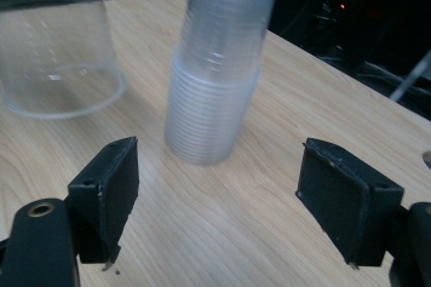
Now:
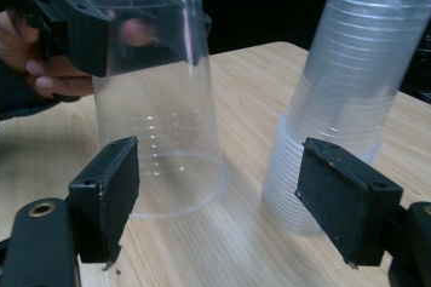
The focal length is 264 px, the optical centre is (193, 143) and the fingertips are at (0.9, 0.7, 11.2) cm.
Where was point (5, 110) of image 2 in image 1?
out of view
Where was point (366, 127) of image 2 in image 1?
[246, 53]
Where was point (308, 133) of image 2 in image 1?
[197, 63]
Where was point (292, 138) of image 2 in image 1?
[186, 70]
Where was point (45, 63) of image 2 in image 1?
out of view
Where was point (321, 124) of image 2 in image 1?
[207, 50]
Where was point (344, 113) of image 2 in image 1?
[227, 38]
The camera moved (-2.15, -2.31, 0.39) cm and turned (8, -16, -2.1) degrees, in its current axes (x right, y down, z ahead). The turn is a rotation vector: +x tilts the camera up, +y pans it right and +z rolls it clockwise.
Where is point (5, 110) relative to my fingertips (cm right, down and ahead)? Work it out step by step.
In image 1: out of view, so can't triangulate
Depth by eye ≈ 23.3 cm
Right of the camera ≈ -16.8 cm
Down from the camera ≈ -2.9 cm
From the fingertips = (right, down, depth) - fingertips = (-16.8, -2.9, 23.3) - (0.9, 0.7, 11.2) = (-17.7, -3.6, 12.1) cm
Would closing now pinch that exact spot? no
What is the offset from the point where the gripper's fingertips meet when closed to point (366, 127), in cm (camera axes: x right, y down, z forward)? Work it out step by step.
In image 1: (246, 53)
Lens distortion: small
Without the rotation = (246, 53) rotated by (-8, 16, 2.1) degrees = (329, 89)
Parallax in y = 89 - 127 = -38 px
Pixels from centre = 89 - 143 = -54 px
Depth = (focal length · move down - pixels from centre · move ahead) / parallax = (264 · (-2.31) - (-54) · 0.39) / (-38) = (-609.84 - (-21.06)) / (-38) = -588.78 / (-38) = 15.5 cm
Right of the camera = (x - centre x) · depth / focal length = (366 - 193) · 15.5 / 264 = 10.2 cm
Down from the camera = (y - centre y) · depth / focal length = (127 - 143) · 15.5 / 264 = -0.9 cm
From the fingertips = (right, down, depth) - fingertips = (10.2, -0.9, 15.5) - (0.9, 0.7, 11.2) = (9.3, -1.6, 4.3) cm
Would closing now pinch that exact spot? no
